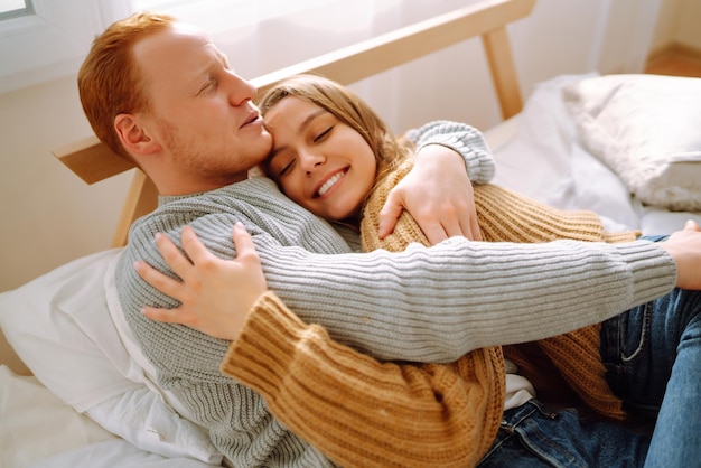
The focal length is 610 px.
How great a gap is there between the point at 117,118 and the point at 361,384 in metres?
0.61

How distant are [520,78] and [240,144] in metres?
1.46

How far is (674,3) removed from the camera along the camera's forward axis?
267cm

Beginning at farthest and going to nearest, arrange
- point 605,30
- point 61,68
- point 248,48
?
point 605,30 → point 248,48 → point 61,68

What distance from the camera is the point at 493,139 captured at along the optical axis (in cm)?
165

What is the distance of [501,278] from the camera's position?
0.82m

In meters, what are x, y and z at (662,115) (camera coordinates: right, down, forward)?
(0.71, -0.27, 1.38)

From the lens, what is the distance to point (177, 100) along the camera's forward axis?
1.01 meters

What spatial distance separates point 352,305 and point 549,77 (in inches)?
72.9

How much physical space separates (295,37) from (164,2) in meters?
0.33

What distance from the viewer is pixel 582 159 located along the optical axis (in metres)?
1.50

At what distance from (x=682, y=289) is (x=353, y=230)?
56cm

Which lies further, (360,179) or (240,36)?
(240,36)

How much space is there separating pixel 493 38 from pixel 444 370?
1193mm

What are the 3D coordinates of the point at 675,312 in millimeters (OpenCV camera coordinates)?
(511, 124, 960)

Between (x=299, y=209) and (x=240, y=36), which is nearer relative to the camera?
(x=299, y=209)

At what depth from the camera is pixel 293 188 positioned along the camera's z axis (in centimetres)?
113

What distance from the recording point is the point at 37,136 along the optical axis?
1.29 meters

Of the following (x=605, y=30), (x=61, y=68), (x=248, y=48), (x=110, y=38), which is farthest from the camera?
(x=605, y=30)

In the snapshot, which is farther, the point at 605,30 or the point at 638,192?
the point at 605,30

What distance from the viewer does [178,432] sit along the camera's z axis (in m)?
1.01

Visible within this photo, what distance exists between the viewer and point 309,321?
82 cm

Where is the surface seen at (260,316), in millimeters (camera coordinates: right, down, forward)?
(-112, 102, 759)
